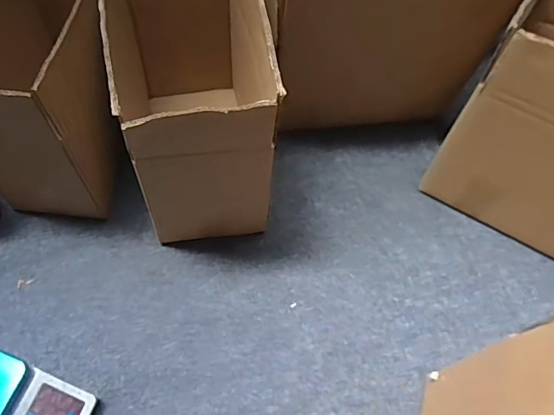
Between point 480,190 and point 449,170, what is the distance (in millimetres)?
60

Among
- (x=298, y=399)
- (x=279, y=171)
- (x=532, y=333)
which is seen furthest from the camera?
(x=279, y=171)

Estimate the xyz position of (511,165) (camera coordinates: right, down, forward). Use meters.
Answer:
(0.344, -0.064, 0.762)

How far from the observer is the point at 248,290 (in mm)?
775

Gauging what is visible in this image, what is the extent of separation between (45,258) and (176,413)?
1.145ft

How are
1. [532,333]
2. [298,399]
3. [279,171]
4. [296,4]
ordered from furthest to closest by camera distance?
[279,171] > [296,4] > [298,399] > [532,333]

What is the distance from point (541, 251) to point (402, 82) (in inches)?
14.07

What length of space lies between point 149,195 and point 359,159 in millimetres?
404

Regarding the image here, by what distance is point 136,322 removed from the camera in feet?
2.407

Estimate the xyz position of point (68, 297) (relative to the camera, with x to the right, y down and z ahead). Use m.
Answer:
(-0.347, 0.149, 0.743)

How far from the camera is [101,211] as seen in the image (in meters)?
0.802

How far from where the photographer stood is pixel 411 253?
822 millimetres

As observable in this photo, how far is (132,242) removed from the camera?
798 mm

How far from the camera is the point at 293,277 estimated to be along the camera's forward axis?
78.7 cm

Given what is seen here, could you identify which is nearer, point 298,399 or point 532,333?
point 532,333

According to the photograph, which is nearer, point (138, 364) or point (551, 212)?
point (138, 364)

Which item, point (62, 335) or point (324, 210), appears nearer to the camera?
point (62, 335)

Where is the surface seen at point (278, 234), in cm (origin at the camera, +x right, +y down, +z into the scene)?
(-0.3, 4.7, 82.6)

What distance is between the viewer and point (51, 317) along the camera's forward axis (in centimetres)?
72.1

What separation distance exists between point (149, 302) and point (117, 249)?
11.2 cm

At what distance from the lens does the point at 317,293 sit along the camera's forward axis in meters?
0.775

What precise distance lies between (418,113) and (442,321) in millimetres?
354

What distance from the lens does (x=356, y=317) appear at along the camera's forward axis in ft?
2.509
